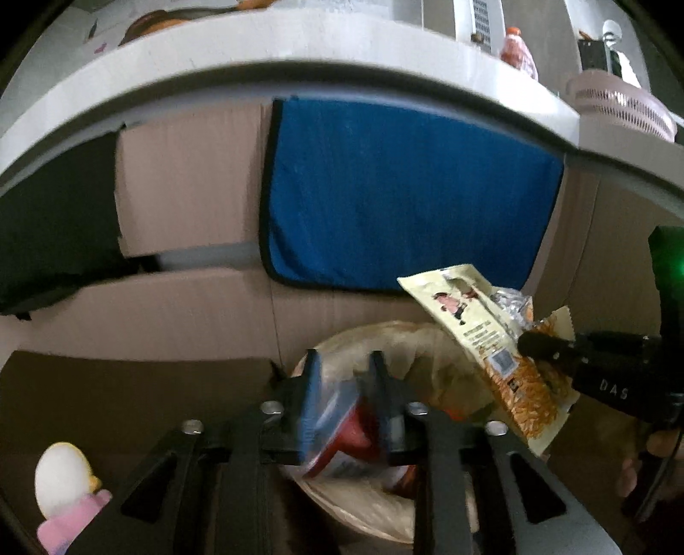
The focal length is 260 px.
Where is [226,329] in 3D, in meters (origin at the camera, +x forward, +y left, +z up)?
(0.271, 0.130, -0.045)

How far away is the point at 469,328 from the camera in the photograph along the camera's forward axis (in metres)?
0.172

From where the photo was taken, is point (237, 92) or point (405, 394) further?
point (237, 92)

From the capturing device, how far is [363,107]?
0.604ft

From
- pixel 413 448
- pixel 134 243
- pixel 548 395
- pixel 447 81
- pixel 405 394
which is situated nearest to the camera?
pixel 413 448

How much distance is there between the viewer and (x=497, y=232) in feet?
0.896

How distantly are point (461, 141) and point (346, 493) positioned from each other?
319 mm

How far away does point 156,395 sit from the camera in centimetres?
22.4

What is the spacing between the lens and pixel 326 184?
8.28 inches

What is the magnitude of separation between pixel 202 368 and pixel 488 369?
29.5 centimetres

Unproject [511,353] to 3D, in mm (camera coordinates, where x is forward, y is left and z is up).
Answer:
(159, -123, -47)

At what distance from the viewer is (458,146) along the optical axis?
0.215 m

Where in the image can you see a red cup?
(346,431)

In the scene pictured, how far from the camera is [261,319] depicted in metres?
0.274

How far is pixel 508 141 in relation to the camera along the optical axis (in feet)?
0.718

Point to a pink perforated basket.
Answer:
(619, 102)

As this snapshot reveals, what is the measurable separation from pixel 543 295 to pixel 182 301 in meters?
0.517

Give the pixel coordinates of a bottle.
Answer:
(519, 51)

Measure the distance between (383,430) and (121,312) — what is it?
317 mm

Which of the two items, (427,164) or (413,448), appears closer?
(413,448)

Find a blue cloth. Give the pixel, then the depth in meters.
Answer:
(397, 192), 0.227 meters
